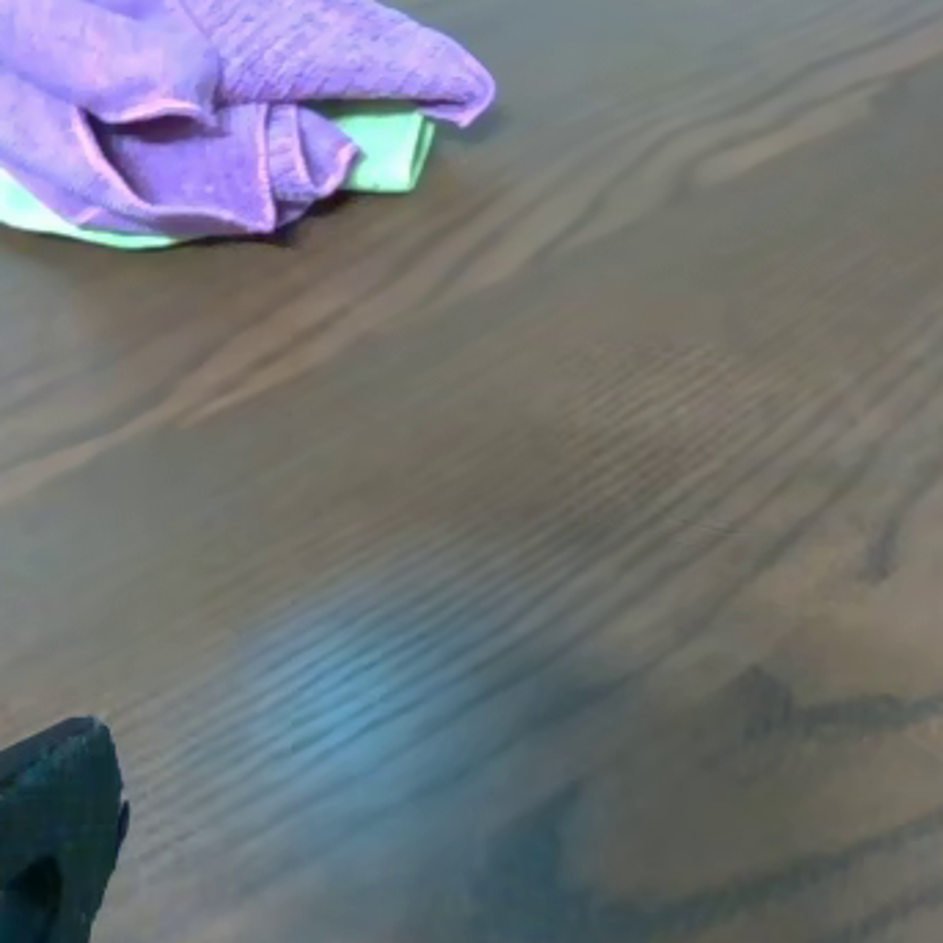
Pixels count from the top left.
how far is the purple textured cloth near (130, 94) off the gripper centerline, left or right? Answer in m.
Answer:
Left 0.151 metres.
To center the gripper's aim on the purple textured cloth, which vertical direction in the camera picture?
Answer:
Up.
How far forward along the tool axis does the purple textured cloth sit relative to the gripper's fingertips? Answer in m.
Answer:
0.271 metres.
